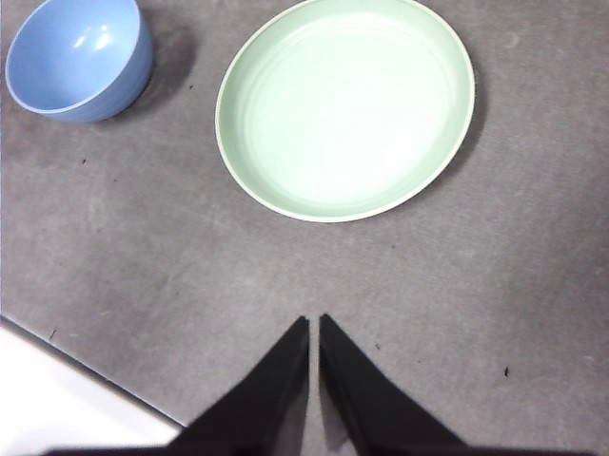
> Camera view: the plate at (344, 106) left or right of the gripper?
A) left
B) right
B
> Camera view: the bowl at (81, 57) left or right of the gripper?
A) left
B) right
A
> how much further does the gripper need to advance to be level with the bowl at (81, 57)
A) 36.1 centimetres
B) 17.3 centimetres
A
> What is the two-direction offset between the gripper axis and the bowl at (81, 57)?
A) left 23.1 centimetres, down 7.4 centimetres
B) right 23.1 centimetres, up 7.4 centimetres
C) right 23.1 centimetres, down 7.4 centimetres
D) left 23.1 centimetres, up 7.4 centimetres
D
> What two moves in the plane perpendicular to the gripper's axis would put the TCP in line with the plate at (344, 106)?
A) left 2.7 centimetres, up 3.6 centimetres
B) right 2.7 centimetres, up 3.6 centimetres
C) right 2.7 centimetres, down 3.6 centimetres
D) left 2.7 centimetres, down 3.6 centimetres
B
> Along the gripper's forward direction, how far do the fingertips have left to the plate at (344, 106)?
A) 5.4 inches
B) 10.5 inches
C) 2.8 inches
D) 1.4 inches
B
